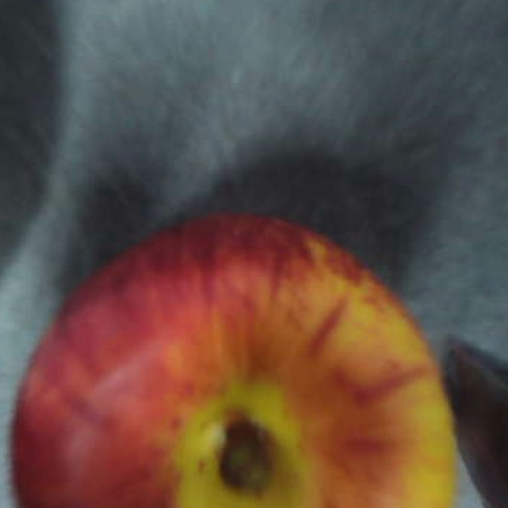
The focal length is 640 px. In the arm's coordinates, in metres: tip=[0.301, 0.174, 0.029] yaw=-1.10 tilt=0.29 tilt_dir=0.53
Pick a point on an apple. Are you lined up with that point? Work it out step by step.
Apple: pixel (237, 404)
Spot straight below the gripper: (219, 353)
Offset right in the image: about 0.004 m
Offset up in the image: about 0.005 m (measured in the arm's xy plane; from this camera angle, the point appears below the landing spot)
Image right, in the arm's axes = (cos(yaw), sin(yaw)) = (cos(-1.10), sin(-1.10)) = (0.454, -0.891)
Image up, in the arm's axes = (-sin(yaw), cos(yaw)) = (0.891, 0.454)
Move = offset right * image right + offset up * image up = 0.004 * (0.454, -0.891) + 0.005 * (0.891, 0.454) = (0.006, -0.001) m
Goal = tip + move = (0.301, 0.174) + (0.006, -0.001) = (0.307, 0.173) m
Length of the move = sqrt(0.006^2 + (-0.001)^2) = 0.006 m
Lined up (within 0.02 m)? 0.006 < 0.02, so yes
